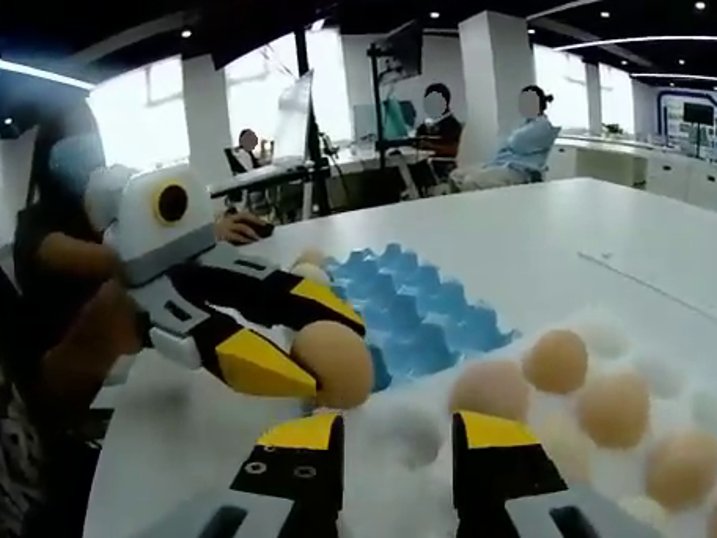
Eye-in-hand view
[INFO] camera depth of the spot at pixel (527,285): 33 cm
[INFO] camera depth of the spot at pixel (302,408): 22 cm
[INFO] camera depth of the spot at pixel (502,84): 352 cm
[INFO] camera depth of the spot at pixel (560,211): 58 cm
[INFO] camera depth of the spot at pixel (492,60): 337 cm
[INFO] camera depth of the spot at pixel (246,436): 20 cm
